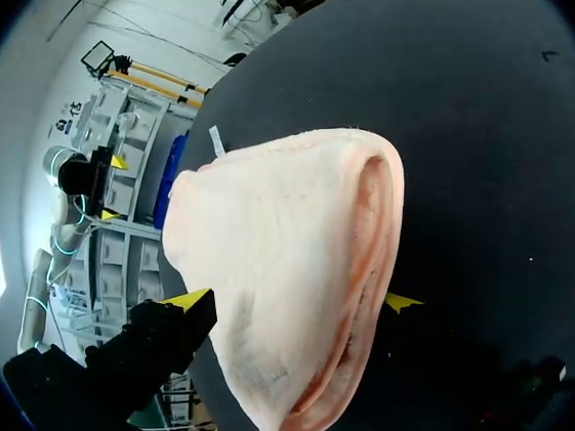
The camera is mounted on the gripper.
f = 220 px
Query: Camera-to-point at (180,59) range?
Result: It's about 5.3 ft away.
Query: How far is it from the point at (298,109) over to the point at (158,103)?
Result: Close to 7.0 ft.
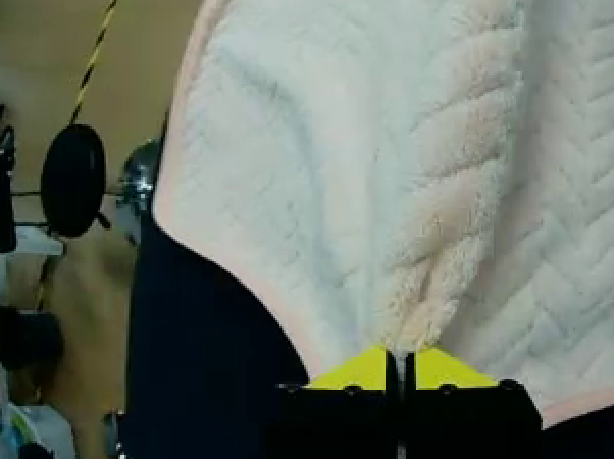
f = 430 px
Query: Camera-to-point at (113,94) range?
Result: It's about 4.9 ft away.
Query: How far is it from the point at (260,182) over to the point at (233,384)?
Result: Close to 0.5 ft.
